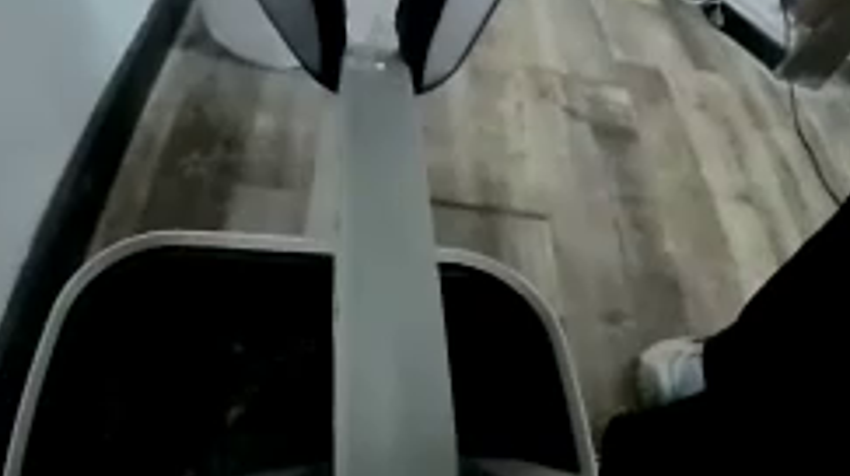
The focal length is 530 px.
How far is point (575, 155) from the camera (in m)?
0.78
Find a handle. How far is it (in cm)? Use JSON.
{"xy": [393, 330], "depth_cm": 10.2}
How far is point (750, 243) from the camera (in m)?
0.74
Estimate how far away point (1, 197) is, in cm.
38.0
